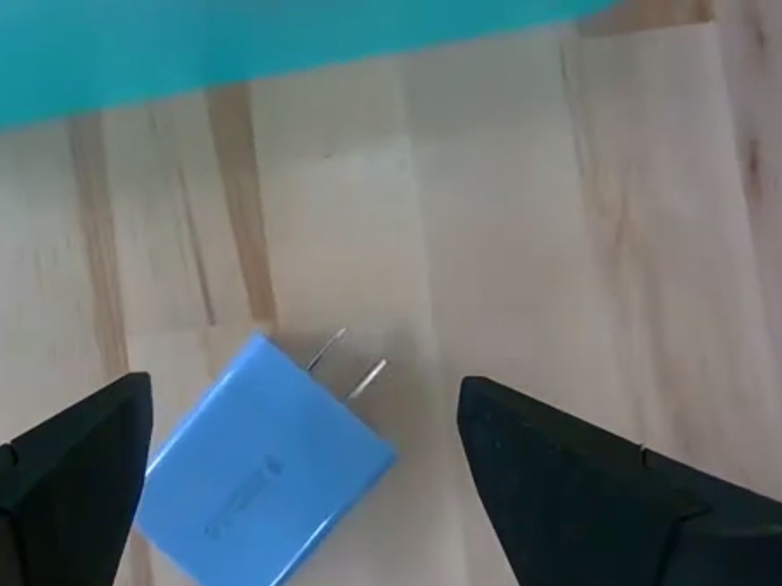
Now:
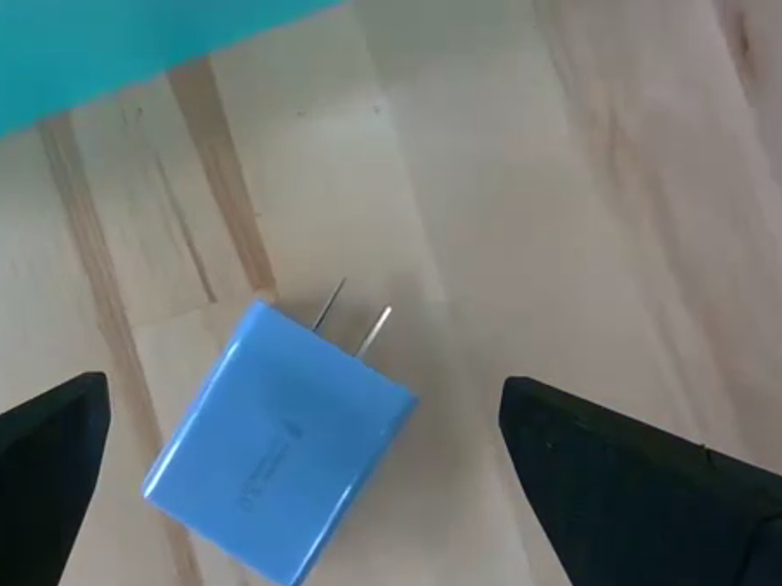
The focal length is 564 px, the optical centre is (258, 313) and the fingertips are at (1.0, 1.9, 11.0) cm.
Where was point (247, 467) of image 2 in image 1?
[224, 493]
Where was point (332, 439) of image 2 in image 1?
[310, 480]
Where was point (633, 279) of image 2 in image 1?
[616, 366]
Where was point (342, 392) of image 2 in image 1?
[327, 438]
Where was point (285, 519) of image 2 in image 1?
[253, 548]
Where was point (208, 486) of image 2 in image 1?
[185, 507]
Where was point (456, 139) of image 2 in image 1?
[471, 206]
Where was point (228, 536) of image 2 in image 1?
[193, 559]
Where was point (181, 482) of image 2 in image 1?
[160, 500]
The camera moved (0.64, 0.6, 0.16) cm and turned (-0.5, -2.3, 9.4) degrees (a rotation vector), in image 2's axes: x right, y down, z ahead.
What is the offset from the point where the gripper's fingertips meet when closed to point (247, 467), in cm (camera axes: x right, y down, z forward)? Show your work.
Same point in image 1: (224, 493)
Lens distortion: small
Without the rotation = (224, 493) rotated by (0.5, 2.3, -9.4) degrees = (276, 489)
Parallax in x = 276 - 247 = 29 px
Pixels from centre = 276 - 258 = 18 px
Depth = (focal length * move right - pixels from centre * move ahead) / parallax = (564 * 0.64 - 18 * 0.16) / 29 = (360.96 - 2.88) / 29 = 358.08 / 29 = 12.3 cm
Right of the camera = (x - centre x) * depth / focal length = (247 - 258) * 12.3 / 564 = -0.2 cm
Down from the camera = (y - centre y) * depth / focal length = (467 - 313) * 12.3 / 564 = 3.4 cm
From the fingertips = (right, down, depth) - fingertips = (-0.2, 3.4, 12.3) - (1.0, 1.9, 11.0) = (-1.2, 1.5, 1.3) cm
Between the fingers? no
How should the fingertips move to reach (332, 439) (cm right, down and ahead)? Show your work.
Same point in image 1: (310, 480)
Lens distortion: small
Without the rotation = (310, 480) rotated by (0.5, 2.3, -9.4) degrees = (359, 463)
Parallax in x = 359 - 332 = 27 px
Pixels from centre = 359 - 258 = 101 px
Depth = (focal length * move right - pixels from centre * move ahead) / parallax = (564 * 0.64 - 101 * 0.16) / 27 = (360.96 - 16.16) / 27 = 344.8 / 27 = 12.8 cm
Right of the camera = (x - centre x) * depth / focal length = (332 - 258) * 12.8 / 564 = 1.7 cm
Down from the camera = (y - centre y) * depth / focal length = (439 - 313) * 12.8 / 564 = 2.9 cm
From the fingertips = (right, down, depth) - fingertips = (1.7, 2.9, 12.8) - (1.0, 1.9, 11.0) = (0.7, 1.0, 1.8) cm
Between the fingers? maybe
